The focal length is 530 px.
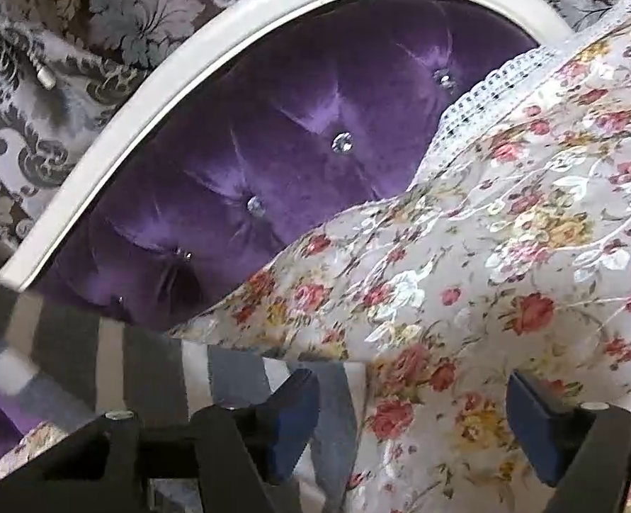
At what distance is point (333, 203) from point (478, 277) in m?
0.189

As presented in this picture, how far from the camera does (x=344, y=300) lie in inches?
13.21

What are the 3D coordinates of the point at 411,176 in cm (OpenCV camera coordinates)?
(7.6, -6.5, 41.8)

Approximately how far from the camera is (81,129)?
0.464 meters

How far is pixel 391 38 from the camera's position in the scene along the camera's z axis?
383 mm

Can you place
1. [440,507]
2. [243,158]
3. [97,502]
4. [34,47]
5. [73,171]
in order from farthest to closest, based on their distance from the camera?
[73,171], [243,158], [34,47], [440,507], [97,502]

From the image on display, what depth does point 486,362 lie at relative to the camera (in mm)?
222

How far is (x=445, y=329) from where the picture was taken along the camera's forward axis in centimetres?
25.6

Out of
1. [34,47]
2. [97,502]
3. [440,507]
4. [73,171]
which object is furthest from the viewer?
[73,171]

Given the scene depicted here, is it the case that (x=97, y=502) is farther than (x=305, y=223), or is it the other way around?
(x=305, y=223)

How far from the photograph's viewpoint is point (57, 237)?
0.498 metres

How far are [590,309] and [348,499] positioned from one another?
136mm

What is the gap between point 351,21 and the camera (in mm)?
386

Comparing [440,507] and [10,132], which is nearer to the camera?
[440,507]

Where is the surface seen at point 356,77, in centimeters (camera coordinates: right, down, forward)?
(2.9, -13.8, 39.2)

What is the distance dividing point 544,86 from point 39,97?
0.439m

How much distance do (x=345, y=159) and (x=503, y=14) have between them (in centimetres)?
18.2

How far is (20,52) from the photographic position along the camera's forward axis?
0.409m

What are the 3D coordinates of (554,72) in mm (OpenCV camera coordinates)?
(178, -143, 356)

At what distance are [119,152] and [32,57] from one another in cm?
12.8

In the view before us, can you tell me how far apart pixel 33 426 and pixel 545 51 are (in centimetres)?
68.0

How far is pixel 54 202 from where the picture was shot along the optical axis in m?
0.486

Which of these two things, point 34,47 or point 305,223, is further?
point 305,223
